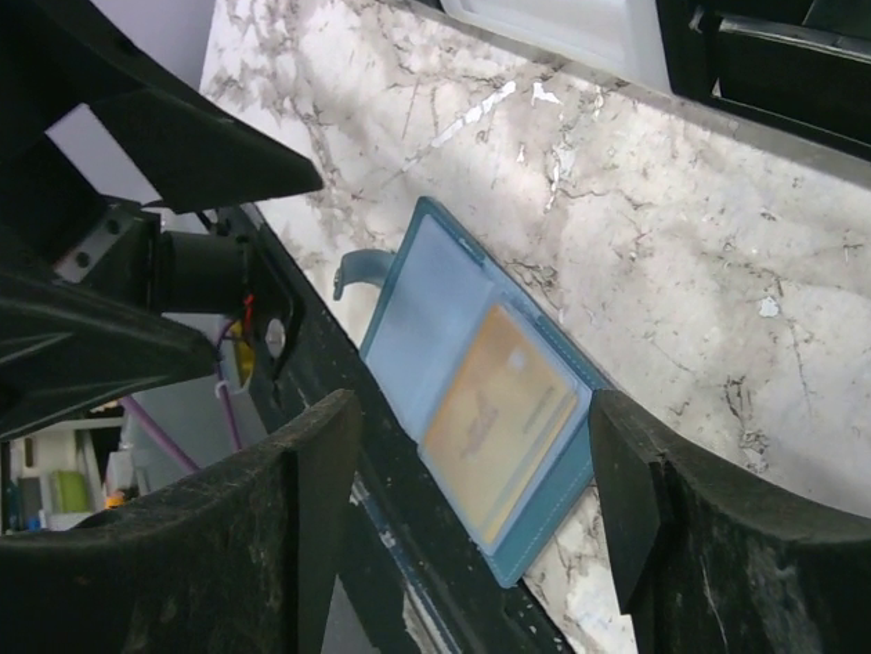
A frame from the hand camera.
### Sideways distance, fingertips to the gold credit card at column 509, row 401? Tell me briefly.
Roughly 1.0 centimeters to the right.

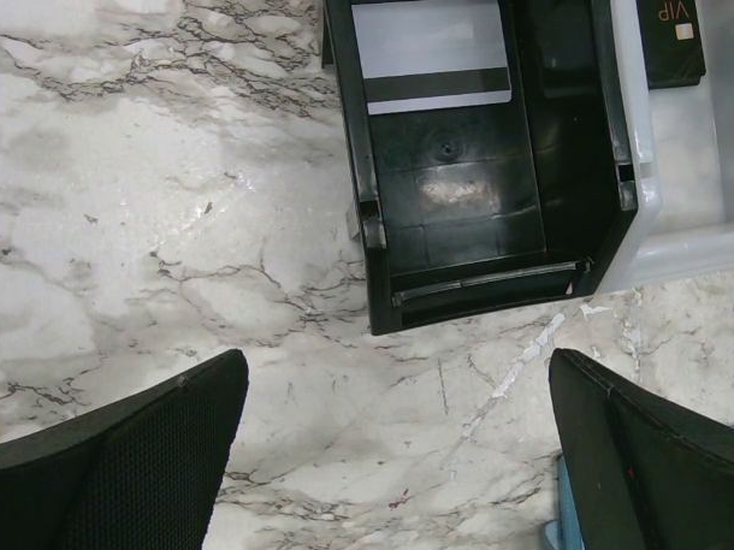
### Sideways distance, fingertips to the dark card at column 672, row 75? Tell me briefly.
Roughly 15.4 centimeters to the right.

